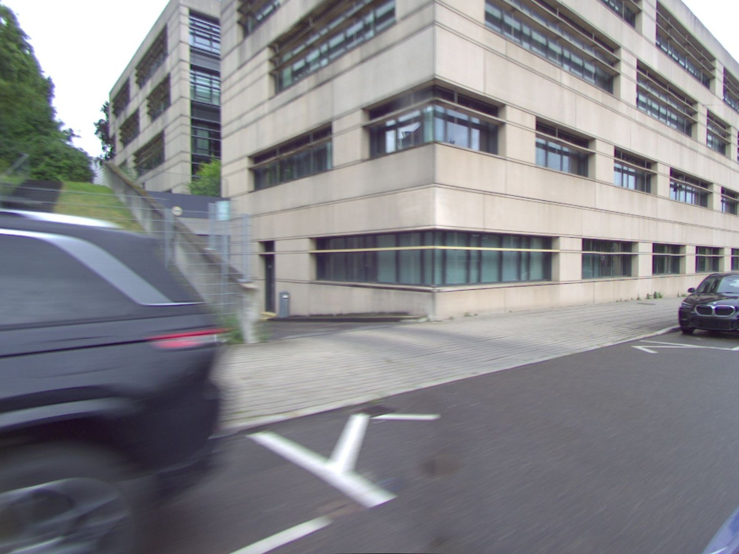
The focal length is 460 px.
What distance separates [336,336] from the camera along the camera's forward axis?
10.1 metres

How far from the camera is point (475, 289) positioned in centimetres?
1439

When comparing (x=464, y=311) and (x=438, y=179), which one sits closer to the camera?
(x=438, y=179)

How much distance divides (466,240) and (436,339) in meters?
6.18

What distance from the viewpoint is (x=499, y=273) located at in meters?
16.4

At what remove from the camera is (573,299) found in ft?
60.0

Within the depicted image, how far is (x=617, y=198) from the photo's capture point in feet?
67.3

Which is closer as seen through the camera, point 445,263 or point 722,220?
point 445,263

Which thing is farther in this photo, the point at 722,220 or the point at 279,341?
the point at 722,220

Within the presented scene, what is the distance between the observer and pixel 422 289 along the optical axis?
45.0 ft

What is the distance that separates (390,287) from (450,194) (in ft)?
11.4

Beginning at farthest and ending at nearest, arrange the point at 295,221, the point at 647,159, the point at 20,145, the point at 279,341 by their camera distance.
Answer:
the point at 20,145 → the point at 647,159 → the point at 295,221 → the point at 279,341

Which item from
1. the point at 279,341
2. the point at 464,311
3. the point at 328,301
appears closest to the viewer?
the point at 279,341

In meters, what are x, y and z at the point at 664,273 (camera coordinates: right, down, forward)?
(16.09, -0.20, 24.31)

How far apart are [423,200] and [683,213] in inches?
812

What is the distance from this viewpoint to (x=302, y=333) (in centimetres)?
1094

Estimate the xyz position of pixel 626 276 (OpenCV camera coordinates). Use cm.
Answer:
(1236, -2, 2145)

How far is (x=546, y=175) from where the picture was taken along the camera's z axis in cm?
1677

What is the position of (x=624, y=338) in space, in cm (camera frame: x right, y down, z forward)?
(573, 134, 1009)

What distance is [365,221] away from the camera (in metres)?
15.9

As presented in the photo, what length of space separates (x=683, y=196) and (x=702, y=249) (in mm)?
4500

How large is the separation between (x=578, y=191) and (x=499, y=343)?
38.3ft

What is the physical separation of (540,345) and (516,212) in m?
7.49
